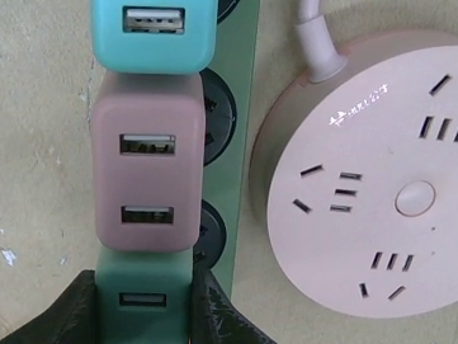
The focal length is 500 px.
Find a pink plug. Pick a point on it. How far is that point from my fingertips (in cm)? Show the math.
Where the fingertips would meet: pixel (147, 279), depth: about 14.8 cm
Pink plug: pixel (146, 173), depth: about 11.3 cm
Forward = object depth - fingertip depth = 11.3 - 14.8 = -3.5 cm
Right of the fingertips: about 0.2 cm
Down from the fingertips: about -3.0 cm
Distance = sqrt(forward^2 + right^2 + down^2) = sqrt((-3.5)^2 + 0.2^2 + (-3.0)^2) = 4.6 cm
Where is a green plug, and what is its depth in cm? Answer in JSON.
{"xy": [141, 342], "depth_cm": 13.5}
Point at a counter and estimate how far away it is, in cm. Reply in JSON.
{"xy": [18, 141], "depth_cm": 18.9}
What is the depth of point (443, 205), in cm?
17.7
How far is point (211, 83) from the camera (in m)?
0.15
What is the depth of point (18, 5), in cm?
16.7
